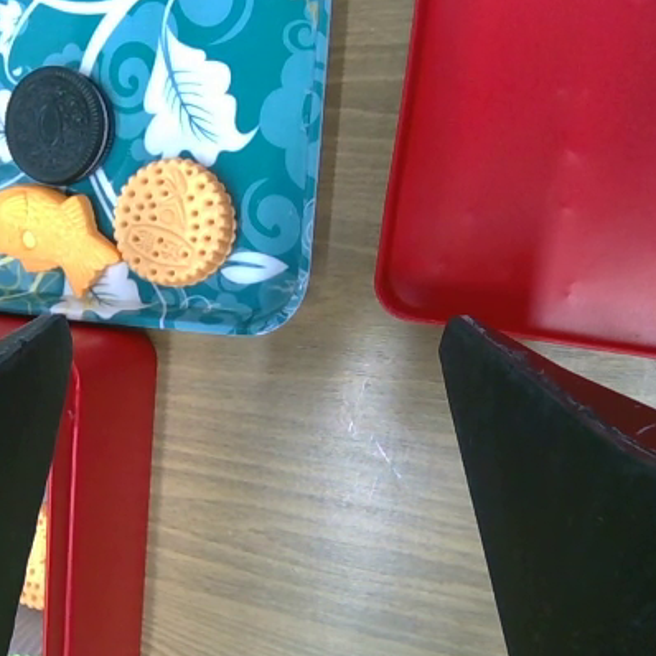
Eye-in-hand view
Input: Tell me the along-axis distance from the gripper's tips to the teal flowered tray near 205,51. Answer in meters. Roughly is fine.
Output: 0.15 m
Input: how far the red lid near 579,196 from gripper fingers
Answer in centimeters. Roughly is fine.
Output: 14 cm
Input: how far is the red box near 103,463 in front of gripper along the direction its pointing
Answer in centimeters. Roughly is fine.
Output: 3 cm
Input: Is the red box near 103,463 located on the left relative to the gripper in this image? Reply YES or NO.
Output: YES
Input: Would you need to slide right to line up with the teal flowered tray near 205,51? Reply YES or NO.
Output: NO
